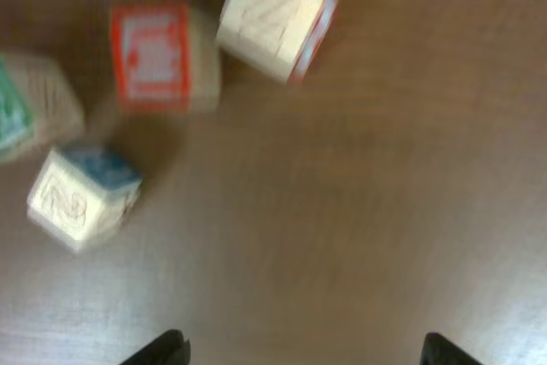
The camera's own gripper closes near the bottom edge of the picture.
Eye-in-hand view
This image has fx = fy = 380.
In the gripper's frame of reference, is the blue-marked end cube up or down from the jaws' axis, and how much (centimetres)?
1.9 cm up
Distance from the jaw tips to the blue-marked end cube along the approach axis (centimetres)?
9.3 cm
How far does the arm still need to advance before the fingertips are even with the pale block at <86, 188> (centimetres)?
7.8 cm
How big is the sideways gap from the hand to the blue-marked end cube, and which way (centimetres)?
9.2 cm left
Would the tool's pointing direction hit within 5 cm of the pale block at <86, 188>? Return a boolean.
false
